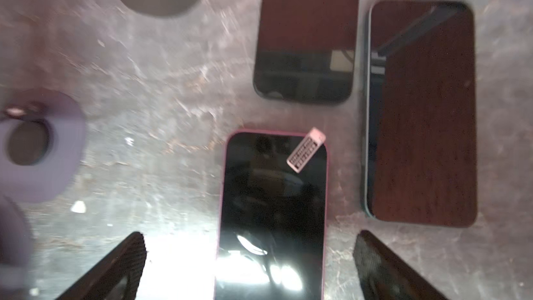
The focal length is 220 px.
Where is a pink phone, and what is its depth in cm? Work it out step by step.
Position in the image: (272, 224)
Endpoints: (219, 223), (324, 226)
Apparent size = √((324 − 219)² + (226 − 223)²) = 105 px
Physical size ≈ 7.0 cm
Depth = focal length × physical size ÷ apparent size = 220 × 7.0 ÷ 105 = 14.7 cm
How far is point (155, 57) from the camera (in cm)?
17.4
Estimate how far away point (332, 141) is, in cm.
15.8
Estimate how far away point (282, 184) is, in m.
0.147
